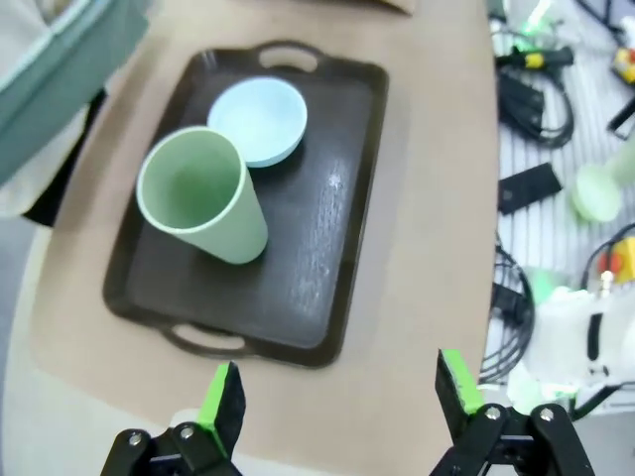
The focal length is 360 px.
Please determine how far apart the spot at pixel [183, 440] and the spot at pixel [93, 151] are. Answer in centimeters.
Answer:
50.6 cm.
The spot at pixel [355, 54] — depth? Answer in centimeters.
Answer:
47.9 cm.
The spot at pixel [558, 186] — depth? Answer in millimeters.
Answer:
553 mm.
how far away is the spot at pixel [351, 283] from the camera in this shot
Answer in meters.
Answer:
0.363 m.
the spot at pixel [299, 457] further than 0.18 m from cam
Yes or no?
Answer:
Yes.
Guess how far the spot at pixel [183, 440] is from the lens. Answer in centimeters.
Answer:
8.5 cm.
